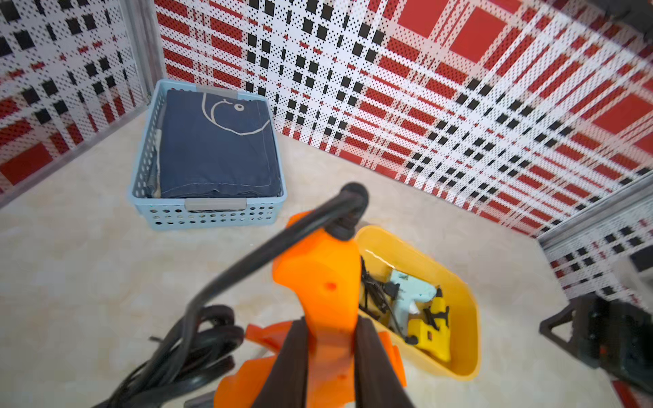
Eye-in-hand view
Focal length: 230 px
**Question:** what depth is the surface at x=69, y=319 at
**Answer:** ~10.5 in

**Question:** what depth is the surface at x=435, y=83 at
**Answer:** ~19.8 in

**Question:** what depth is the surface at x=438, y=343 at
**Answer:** ~14.4 in

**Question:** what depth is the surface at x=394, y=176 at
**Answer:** ~27.6 in

